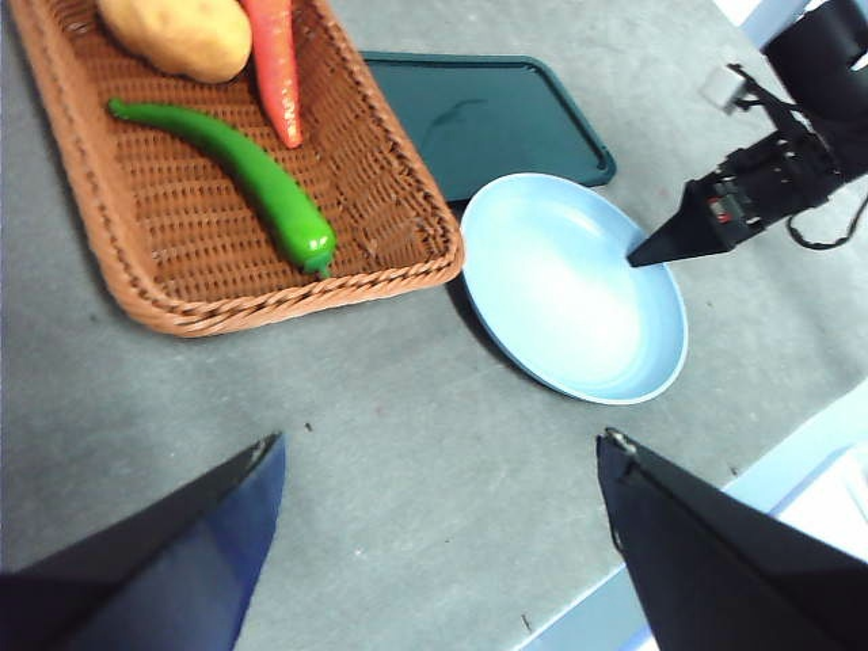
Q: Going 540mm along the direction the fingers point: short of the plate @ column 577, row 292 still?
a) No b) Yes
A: a) No
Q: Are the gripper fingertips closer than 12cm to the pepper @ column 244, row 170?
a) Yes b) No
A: b) No
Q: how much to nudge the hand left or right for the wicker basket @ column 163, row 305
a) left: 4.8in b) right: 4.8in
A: a) left: 4.8in
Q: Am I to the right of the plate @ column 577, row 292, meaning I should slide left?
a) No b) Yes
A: a) No
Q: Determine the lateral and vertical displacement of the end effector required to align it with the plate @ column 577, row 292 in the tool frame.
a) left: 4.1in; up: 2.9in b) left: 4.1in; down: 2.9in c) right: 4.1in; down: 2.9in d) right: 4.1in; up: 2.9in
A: c) right: 4.1in; down: 2.9in
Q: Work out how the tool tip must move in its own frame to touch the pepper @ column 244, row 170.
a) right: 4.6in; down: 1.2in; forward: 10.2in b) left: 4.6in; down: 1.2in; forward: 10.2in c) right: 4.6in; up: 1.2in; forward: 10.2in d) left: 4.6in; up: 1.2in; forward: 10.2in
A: d) left: 4.6in; up: 1.2in; forward: 10.2in
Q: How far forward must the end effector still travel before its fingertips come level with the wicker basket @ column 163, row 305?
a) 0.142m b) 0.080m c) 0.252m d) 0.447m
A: a) 0.142m
